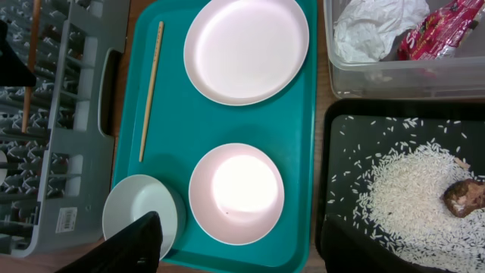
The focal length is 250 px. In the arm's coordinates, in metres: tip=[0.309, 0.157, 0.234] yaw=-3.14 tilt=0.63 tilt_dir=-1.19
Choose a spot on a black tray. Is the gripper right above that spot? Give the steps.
Black tray: pixel (351, 253)
Spot straight below the gripper: (289, 189)
Offset right in the picture ≈ 0.038 m
Offset up in the picture ≈ -0.003 m
Picture right, in the arm's axes = (cos(yaw), sin(yaw)) = (cos(-3.14), sin(-3.14)) = (-1.000, -0.002)
Picture up, in the arm's axes = (-sin(yaw), cos(yaw)) = (0.002, -1.000)
Move = offset right × picture right + offset up × picture up = 0.038 × (-1.000, -0.002) + (-0.003) × (0.002, -1.000) = (-0.038, 0.003) m
New position = tip + move = (0.309, 0.157) + (-0.038, 0.003) = (0.271, 0.160) m
Distance to move = √((-0.038)² + 0.003²) = 0.038 m
Lined up (within 0.02 m)? 0.038 ≥ 0.02, so no
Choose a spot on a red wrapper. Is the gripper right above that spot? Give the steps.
Red wrapper: pixel (432, 42)
Spot straight below the gripper: (289, 189)
Offset right in the picture ≈ 0.171 m
Offset up in the picture ≈ 0.174 m
Picture right, in the arm's axes = (cos(yaw), sin(yaw)) = (cos(-3.14), sin(-3.14)) = (-1.000, -0.002)
Picture up, in the arm's axes = (-sin(yaw), cos(yaw)) = (0.002, -1.000)
Move = offset right × picture right + offset up × picture up = 0.171 × (-1.000, -0.002) + 0.174 × (0.002, -1.000) = (-0.171, -0.174) m
New position = tip + move = (0.309, 0.157) + (-0.171, -0.174) = (0.138, -0.017) m
Distance to move = √((-0.171)² + (-0.174)²) = 0.244 m
Lined up (within 0.02 m)? 0.244 ≥ 0.02, so no
